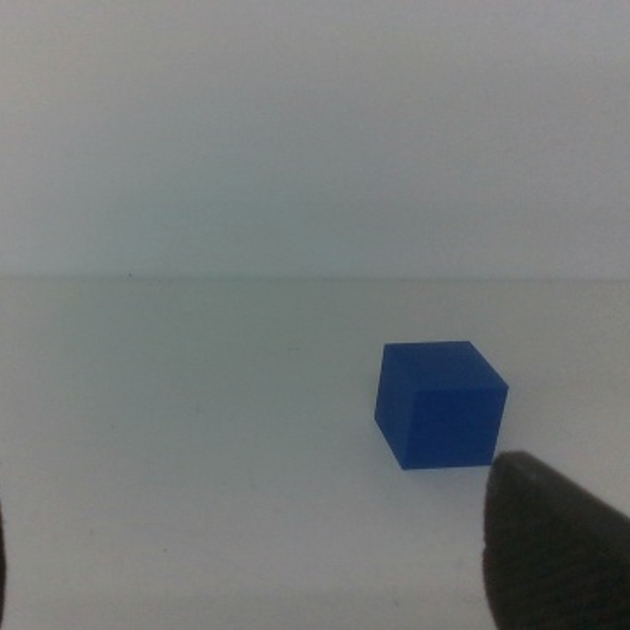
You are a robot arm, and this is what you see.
Say the depth of the blue cube at pixel (440, 403).
Answer: 41.2cm.
Is the blue cube at pixel (440, 403) more than 10cm wide, edge to edge? Answer yes or no.
Answer: No.
